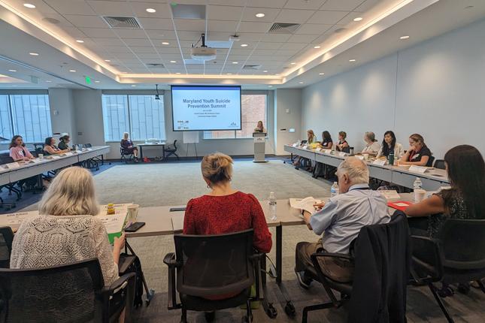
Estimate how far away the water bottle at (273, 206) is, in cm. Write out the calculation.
Endpoints: (272, 191), (272, 221)
True span ≈ 23.0 cm
Span in the image = 221 − 191 = 30 px
Focal length ≈ 280 px
Distance = focal length × true span ÷ span in the image = 280 × 23.0 ÷ 30 = 214.7 cm
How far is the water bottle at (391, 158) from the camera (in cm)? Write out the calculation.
Endpoints: (391, 151), (391, 165)
True span ≈ 21.3 cm
Span in the image = 165 − 151 = 14 px
Distance = focal length × true span ÷ span in the image = 280 × 21.3 ÷ 14 = 426.0 cm
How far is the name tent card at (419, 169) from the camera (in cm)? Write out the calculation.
Endpoints: (408, 168), (426, 170)
True span ≈ 23.8 cm
Span in the image = √((426 − 408)² + (170 − 168)²) = 18 px
Distance = focal length × true span ÷ span in the image = 280 × 23.8 ÷ 18 = 370.2 cm
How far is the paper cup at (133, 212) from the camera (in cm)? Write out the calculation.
Endpoints: (133, 203), (131, 223)
True span ≈ 14.4 cm
Span in the image = √((133 − 131)² + (223 − 203)²) = 20 px
Distance = focal length × true span ÷ span in the image = 280 × 14.4 ÷ 20 = 201.6 cm
